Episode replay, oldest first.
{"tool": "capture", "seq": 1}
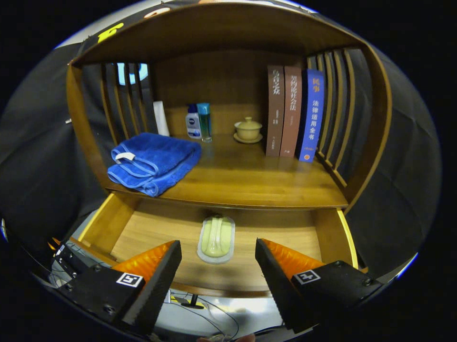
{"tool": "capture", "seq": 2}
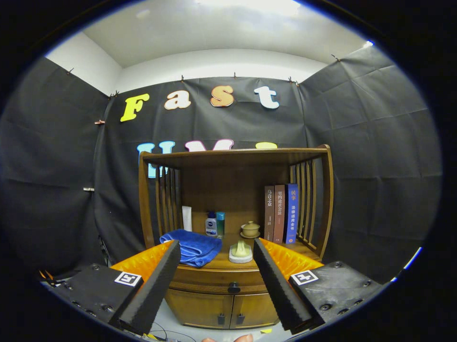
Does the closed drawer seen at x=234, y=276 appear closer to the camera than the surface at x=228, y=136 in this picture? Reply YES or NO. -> YES
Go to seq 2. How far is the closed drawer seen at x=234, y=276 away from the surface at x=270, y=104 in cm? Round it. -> 136
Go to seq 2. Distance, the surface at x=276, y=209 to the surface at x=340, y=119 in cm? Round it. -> 91
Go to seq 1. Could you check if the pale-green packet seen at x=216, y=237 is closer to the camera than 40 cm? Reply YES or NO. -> YES
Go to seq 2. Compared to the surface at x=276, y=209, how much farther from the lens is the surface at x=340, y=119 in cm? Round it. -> 30
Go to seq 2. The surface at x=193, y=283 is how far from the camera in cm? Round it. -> 36
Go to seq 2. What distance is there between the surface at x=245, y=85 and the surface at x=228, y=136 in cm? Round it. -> 64
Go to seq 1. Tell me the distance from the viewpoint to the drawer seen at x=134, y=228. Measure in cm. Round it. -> 32
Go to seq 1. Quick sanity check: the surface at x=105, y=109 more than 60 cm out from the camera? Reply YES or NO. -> NO
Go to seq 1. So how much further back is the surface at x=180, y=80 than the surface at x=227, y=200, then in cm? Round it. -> 16
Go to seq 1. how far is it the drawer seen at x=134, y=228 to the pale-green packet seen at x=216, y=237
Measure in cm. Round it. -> 22
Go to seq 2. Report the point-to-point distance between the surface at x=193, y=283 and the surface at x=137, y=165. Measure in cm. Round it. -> 103
